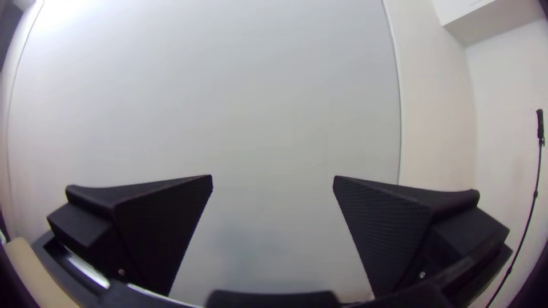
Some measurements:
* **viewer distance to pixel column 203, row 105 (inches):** 17.9
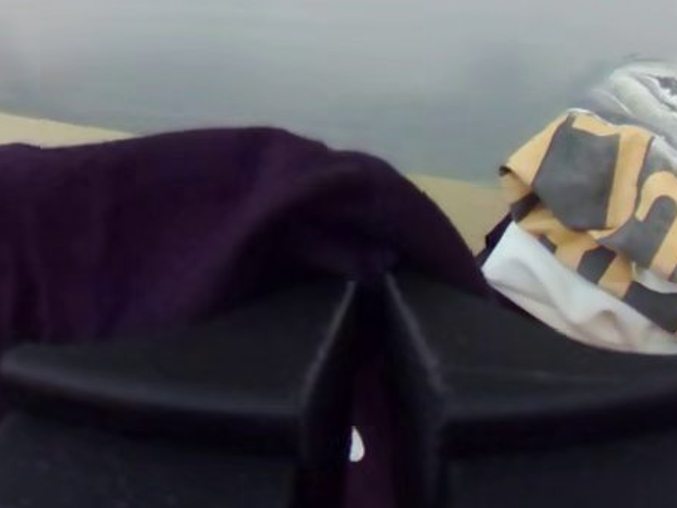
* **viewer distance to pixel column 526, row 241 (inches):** 10.8
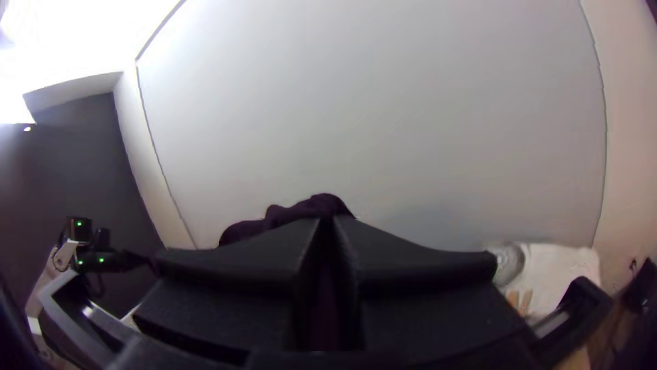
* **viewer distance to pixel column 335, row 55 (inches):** 22.3
